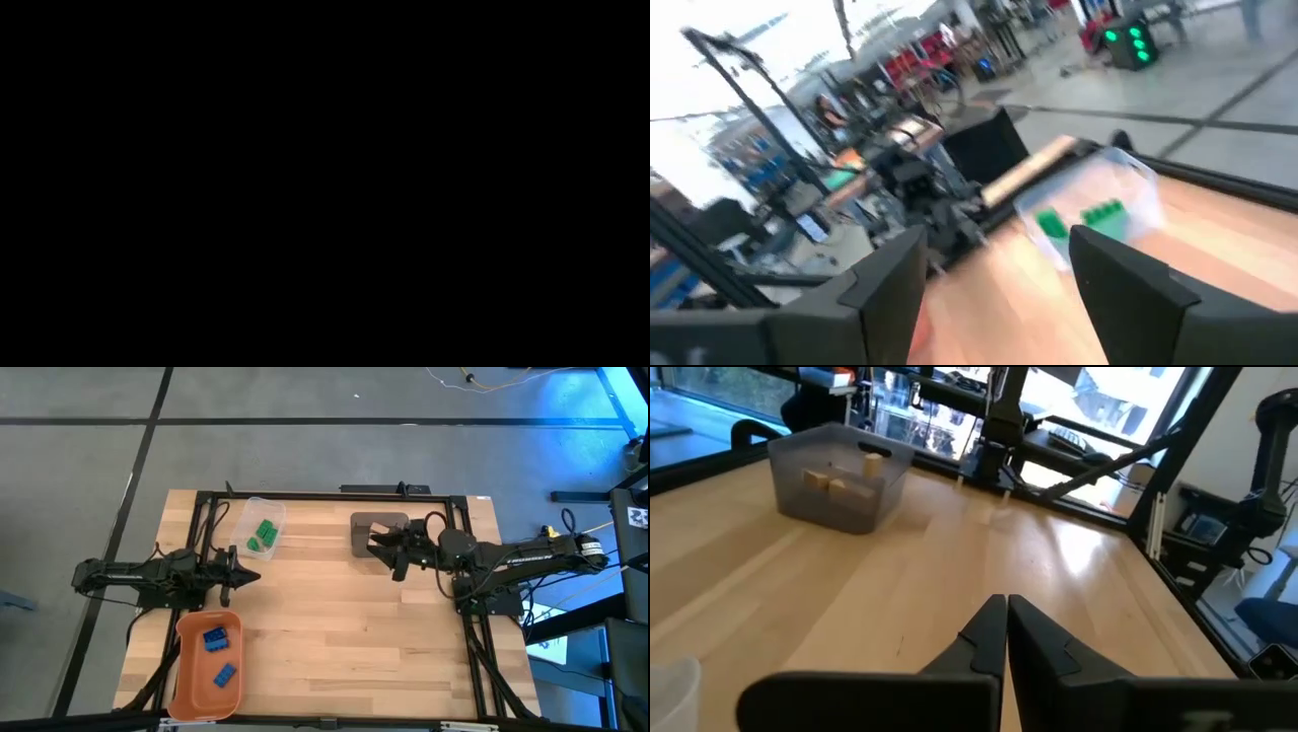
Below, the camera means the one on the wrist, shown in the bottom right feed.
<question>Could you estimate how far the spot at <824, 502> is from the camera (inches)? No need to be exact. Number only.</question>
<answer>16</answer>
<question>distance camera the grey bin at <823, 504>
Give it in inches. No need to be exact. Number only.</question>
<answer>16</answer>
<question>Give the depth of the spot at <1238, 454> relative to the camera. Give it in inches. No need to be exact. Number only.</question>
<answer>112</answer>
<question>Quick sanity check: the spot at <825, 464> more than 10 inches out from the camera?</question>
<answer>yes</answer>
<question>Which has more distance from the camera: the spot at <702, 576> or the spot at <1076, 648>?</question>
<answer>spot at <702, 576></answer>
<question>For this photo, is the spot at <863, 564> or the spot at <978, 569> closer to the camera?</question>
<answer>spot at <863, 564></answer>
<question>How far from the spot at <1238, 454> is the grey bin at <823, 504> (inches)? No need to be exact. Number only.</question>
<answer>140</answer>
